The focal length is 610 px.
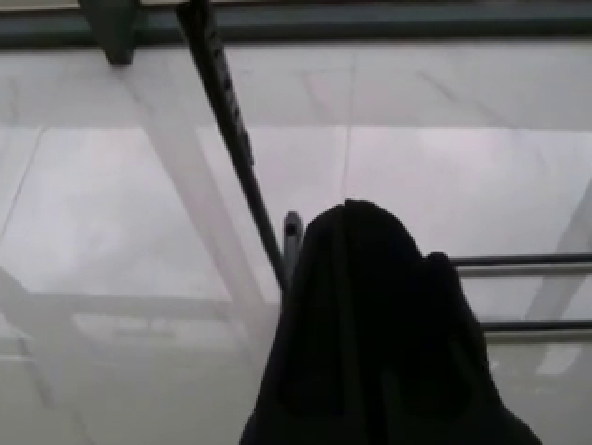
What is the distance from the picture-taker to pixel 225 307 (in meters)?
1.235

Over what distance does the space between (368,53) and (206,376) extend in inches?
34.40

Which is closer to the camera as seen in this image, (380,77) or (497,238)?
(497,238)

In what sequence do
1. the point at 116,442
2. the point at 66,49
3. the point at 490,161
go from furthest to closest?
the point at 66,49, the point at 490,161, the point at 116,442

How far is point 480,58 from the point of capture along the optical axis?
4.864 ft

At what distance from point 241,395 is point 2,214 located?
722 millimetres

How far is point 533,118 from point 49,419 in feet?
3.944

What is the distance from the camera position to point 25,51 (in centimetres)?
165.6

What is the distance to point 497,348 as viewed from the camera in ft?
3.730

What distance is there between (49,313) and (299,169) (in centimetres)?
61.8

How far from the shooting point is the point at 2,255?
1353 millimetres

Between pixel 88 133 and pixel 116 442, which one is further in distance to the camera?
pixel 88 133

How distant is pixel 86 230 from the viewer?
1358 mm

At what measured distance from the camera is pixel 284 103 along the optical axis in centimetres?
147.6

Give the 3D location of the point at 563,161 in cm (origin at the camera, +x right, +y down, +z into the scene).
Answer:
(57.4, -13.1, 132.3)

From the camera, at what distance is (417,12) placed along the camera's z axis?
4.948 ft

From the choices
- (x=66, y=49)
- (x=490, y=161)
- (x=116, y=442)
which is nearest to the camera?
(x=116, y=442)

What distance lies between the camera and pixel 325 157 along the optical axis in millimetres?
1391

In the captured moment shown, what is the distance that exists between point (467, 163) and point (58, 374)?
3.157ft

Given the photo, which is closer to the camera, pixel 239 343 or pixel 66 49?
pixel 239 343

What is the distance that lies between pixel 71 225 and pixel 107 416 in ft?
1.467

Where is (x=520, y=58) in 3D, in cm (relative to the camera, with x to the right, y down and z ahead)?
(53.3, -39.0, 147.0)

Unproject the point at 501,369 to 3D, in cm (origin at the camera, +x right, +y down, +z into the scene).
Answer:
(37.7, 27.1, 111.9)
